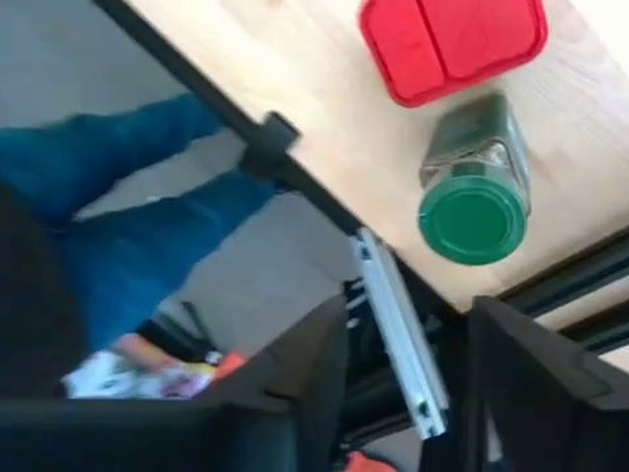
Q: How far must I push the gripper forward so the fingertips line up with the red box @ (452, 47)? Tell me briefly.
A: The red box: 82 millimeters.
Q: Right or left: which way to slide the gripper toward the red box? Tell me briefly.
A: Should be right.
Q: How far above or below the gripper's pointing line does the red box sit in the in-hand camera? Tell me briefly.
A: Should be 67 millimeters up.
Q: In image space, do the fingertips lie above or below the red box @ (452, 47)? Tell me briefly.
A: The fingertips appear below the red box @ (452, 47) in the 2D image.
